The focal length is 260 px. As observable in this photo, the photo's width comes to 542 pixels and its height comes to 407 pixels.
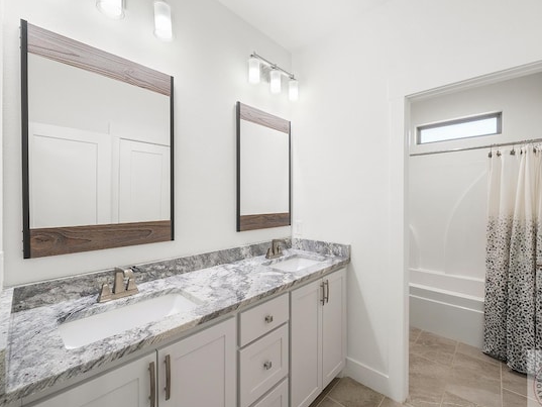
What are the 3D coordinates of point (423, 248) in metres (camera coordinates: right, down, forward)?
(1.80, 0.53, 2.98)

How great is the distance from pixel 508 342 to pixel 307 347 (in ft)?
5.56

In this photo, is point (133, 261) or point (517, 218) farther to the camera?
point (517, 218)

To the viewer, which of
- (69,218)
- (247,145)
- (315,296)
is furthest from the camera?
(247,145)

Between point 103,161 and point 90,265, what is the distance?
0.50 metres

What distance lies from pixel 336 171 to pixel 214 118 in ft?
3.22

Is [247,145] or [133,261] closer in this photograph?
[133,261]

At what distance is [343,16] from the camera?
74.7 inches

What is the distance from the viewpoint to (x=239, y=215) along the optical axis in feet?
6.30

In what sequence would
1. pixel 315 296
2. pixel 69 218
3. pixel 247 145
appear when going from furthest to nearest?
pixel 247 145 → pixel 315 296 → pixel 69 218

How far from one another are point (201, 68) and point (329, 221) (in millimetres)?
1425

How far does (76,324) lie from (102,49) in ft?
4.13

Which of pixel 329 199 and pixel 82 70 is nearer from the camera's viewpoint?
pixel 82 70

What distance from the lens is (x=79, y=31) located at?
1269 millimetres

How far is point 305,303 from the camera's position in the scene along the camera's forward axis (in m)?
1.54

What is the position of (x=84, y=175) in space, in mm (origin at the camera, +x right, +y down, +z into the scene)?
(-856, -130, 1252)

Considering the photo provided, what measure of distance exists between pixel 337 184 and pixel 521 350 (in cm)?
186

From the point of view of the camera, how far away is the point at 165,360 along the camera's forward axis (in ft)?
3.08

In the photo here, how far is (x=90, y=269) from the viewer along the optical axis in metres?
1.28

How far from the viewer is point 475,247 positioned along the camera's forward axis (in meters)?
2.62

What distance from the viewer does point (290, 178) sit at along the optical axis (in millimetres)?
2318

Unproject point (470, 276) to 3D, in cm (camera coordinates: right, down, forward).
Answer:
(211, 76, 264)

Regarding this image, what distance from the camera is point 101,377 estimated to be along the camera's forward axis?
2.66ft
